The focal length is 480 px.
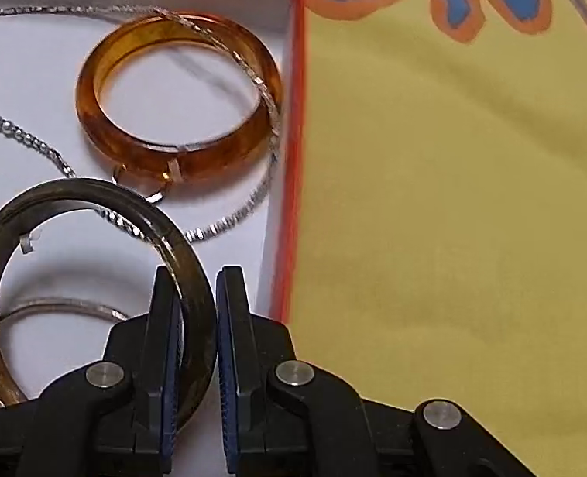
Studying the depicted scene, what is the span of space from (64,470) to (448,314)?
13.7cm

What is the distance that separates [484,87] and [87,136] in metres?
0.177

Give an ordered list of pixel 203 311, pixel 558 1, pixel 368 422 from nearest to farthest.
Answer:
pixel 368 422, pixel 203 311, pixel 558 1

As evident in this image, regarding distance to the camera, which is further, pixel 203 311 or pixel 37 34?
pixel 37 34

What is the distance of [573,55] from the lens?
0.231m

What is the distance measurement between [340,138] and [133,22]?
9.4 cm

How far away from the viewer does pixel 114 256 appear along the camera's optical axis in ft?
0.480

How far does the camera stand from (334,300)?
0.156 metres

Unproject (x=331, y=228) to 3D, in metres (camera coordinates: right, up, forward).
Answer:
(0.013, 0.003, 0.166)

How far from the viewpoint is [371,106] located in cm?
19.0

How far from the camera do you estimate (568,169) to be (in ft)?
0.652

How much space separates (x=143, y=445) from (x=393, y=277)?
11.3 cm

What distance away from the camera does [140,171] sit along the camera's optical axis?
0.150 meters

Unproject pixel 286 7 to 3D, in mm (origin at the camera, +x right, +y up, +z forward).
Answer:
(0, 91, 175)

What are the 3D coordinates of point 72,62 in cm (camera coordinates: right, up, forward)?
(-8.8, 7.0, 16.7)

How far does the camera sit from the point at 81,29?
0.172 meters

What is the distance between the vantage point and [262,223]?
0.159 m

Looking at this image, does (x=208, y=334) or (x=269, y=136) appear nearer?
(x=208, y=334)

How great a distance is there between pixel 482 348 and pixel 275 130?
4.25 inches

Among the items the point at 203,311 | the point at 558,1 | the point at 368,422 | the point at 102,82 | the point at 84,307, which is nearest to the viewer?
the point at 368,422

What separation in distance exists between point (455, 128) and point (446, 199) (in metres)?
0.036

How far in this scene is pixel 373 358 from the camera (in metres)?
0.151

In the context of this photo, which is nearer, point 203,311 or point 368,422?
point 368,422
